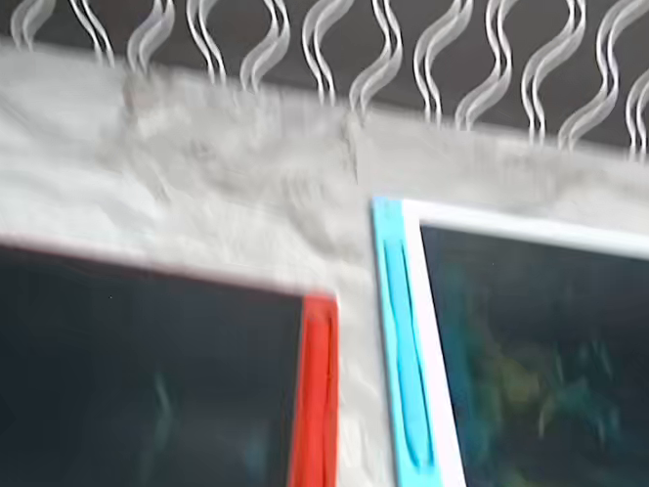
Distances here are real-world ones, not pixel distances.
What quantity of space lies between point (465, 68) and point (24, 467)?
0.384m

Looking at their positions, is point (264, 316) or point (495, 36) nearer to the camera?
point (264, 316)

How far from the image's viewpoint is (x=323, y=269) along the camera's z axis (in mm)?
309

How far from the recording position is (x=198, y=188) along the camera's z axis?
0.346m

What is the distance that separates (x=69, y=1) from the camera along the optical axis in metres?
0.453

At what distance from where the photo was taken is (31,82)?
387mm

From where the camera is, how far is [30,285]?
0.258 meters

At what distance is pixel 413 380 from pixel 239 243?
0.367ft

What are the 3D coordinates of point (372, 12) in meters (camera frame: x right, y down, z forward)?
(0.034, -0.153, 0.458)

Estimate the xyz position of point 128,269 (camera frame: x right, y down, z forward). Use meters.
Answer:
(-0.081, 0.009, 0.269)

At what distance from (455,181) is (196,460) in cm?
23.4

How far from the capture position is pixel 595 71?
478mm

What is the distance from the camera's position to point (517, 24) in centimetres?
46.0

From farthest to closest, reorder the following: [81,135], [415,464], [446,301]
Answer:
[81,135] → [446,301] → [415,464]

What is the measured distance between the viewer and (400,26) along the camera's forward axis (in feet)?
1.517

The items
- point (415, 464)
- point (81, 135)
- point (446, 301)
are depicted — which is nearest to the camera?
point (415, 464)

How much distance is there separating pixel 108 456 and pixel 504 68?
0.381 metres

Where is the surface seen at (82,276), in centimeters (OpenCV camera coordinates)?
(-9.8, 1.2, 26.5)

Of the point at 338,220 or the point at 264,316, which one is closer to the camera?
the point at 264,316

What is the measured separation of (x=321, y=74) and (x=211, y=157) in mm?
149

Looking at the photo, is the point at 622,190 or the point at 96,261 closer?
the point at 96,261

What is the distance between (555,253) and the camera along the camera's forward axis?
329mm

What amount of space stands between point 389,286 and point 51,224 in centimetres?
16.1
